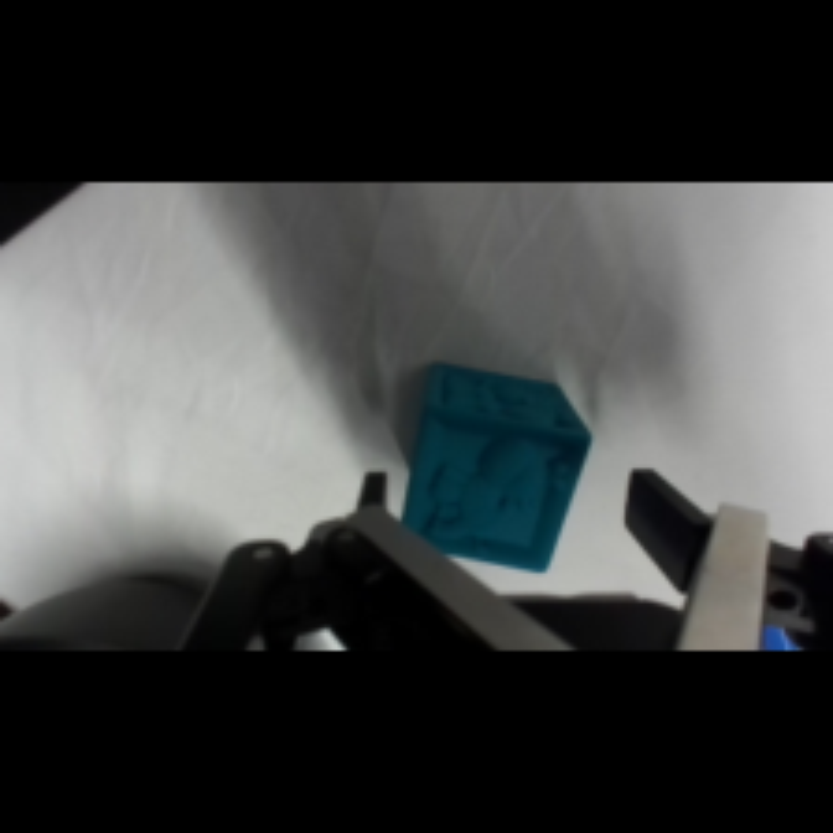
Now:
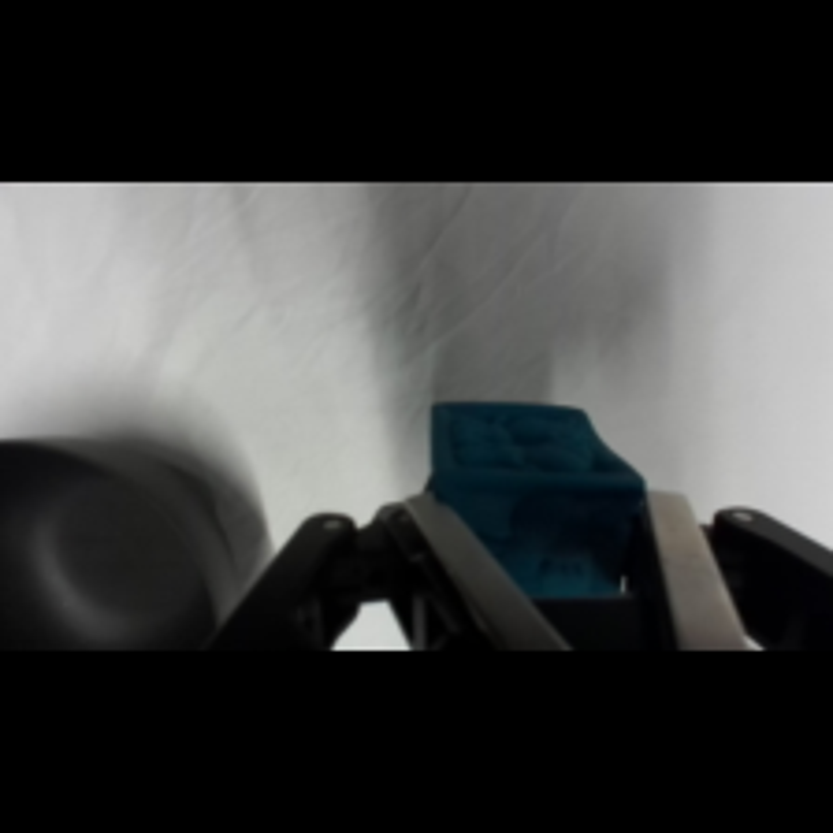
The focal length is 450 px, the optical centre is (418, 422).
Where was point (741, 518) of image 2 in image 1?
on the gripper
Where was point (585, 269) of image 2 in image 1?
[574, 219]
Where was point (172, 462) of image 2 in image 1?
[181, 569]
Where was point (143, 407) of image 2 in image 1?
[129, 523]
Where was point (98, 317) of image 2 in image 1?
[45, 447]
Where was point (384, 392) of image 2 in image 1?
[374, 438]
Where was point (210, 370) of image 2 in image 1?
[179, 468]
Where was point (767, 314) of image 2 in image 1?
out of view
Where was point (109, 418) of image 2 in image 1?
[101, 543]
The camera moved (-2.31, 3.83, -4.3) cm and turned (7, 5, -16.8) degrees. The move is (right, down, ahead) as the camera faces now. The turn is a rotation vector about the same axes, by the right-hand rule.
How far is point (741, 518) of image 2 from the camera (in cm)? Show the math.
Match in image 1: it moves with the camera, so can't triangulate
Depth by eye ≈ 10.8 cm
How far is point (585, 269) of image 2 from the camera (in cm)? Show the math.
Match in image 1: (574, 219)
Lens distortion: small
With the camera's turn undone = (574, 219) rotated by (-7, -5, 16.8) degrees = (567, 330)
Parallax in y = 330 - 269 = 61 px
Pixels from centre = 330 - 422 = -92 px
Depth = (focal length × move down - pixels from centre × move ahead) / parallax = (450 × 3.83 - (-92) × (-4.3)) / 61 = (1723.5 - 395.6) / 61 = 1327.9 / 61 = 21.8 cm
